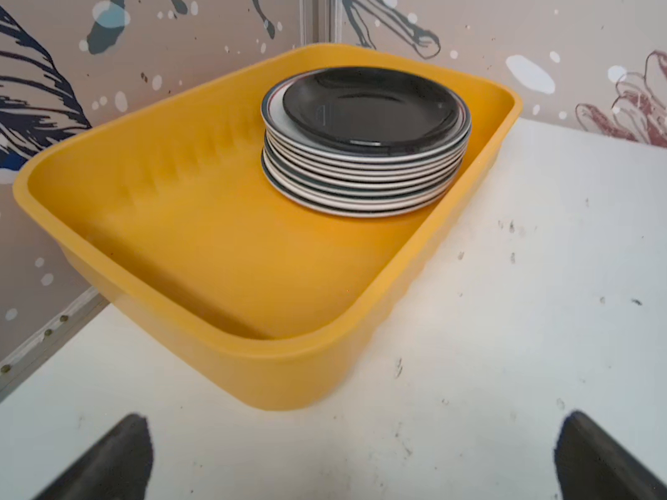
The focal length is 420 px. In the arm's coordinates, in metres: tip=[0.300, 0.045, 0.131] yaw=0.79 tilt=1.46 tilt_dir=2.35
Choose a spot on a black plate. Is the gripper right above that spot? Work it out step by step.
Black plate: pixel (373, 110)
Going straight down, the gripper lands: below the picture
Gap right in the picture ≈ 0.025 m
Gap up in the picture ≈ 0.293 m
Picture right, in the arm's axes = (cos(yaw), sin(yaw)) = (cos(0.79), sin(0.79)) = (0.704, 0.710)
Picture up, in the arm's axes = (-sin(yaw), cos(yaw)) = (-0.710, 0.704)
Move = gap right * picture right + gap up * picture up = 0.025 * (0.704, 0.710) + 0.293 * (-0.710, 0.704) = (-0.190, 0.224) m
Goal = tip + move = (0.300, 0.045) + (-0.190, 0.224) = (0.110, 0.269) m
Length of the move = sqrt((-0.190)^2 + 0.224^2) = 0.294 m
Lined up (within 0.02 m)? 0.294 >= 0.02, so no
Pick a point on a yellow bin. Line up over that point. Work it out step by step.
Yellow bin: pixel (264, 285)
Going straight down, the gripper lands: below the picture
Gap right in the picture ≈ -0.050 m
Gap up in the picture ≈ 0.159 m
Picture right, in the arm's axes = (cos(yaw), sin(yaw)) = (cos(0.79), sin(0.79)) = (0.704, 0.710)
Picture up, in the arm's axes = (-sin(yaw), cos(yaw)) = (-0.710, 0.704)
Move = gap right * picture right + gap up * picture up = -0.050 * (0.704, 0.710) + 0.159 * (-0.710, 0.704) = (-0.148, 0.076) m
Goal = tip + move = (0.300, 0.045) + (-0.148, 0.076) = (0.152, 0.121) m
Length of the move = sqrt((-0.148)^2 + 0.076^2) = 0.166 m
Already lined up (within 0.02 m)? 0.166 >= 0.02, so no
